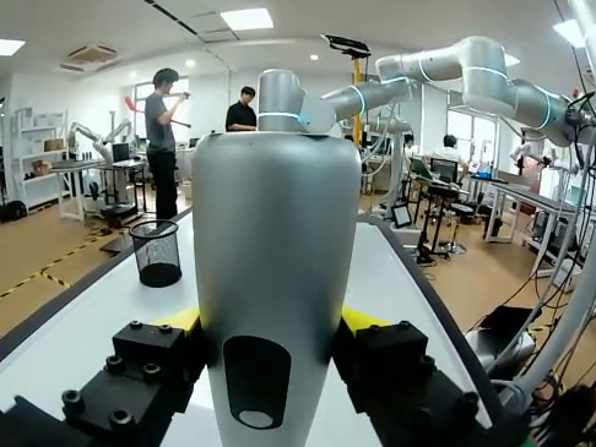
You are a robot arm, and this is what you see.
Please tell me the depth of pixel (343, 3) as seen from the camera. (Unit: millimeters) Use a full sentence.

The depth of pixel (343, 3) is 2099mm.

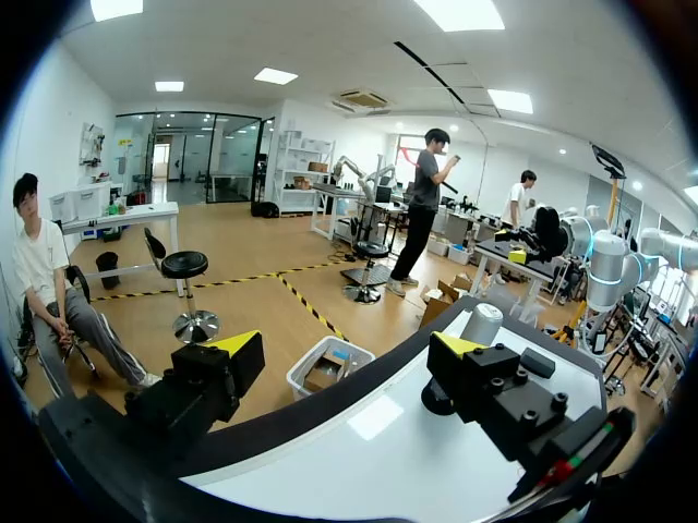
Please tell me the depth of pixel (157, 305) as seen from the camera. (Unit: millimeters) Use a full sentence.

The depth of pixel (157, 305) is 1383mm.

